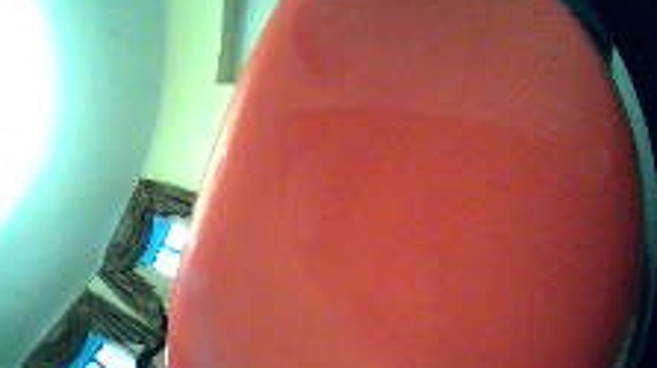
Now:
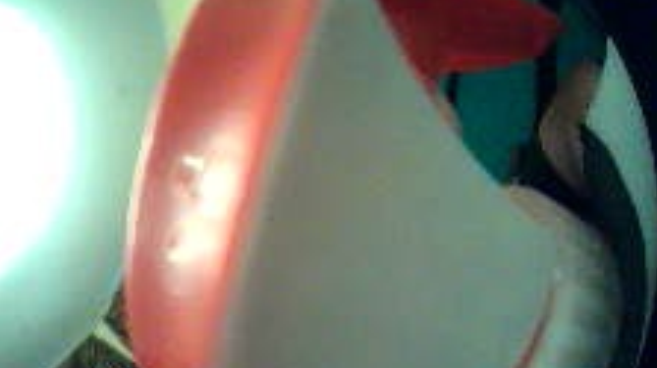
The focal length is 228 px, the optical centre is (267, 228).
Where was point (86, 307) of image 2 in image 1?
[80, 262]
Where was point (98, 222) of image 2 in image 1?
[89, 172]
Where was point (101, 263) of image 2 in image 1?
[94, 215]
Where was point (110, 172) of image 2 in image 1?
[101, 118]
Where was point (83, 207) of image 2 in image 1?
[73, 157]
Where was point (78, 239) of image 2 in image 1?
[68, 192]
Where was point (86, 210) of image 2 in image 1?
[76, 160]
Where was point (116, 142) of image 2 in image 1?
[107, 86]
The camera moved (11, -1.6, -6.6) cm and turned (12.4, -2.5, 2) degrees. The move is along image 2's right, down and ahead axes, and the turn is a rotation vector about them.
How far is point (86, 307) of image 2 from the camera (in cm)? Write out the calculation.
Match in image 1: (80, 262)
Lens distortion: too large to triangulate
Estimated depth ≈ 245.6 cm
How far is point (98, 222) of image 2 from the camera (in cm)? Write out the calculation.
Match in image 1: (89, 172)
Lens distortion: too large to triangulate
Estimated depth ≈ 241.6 cm
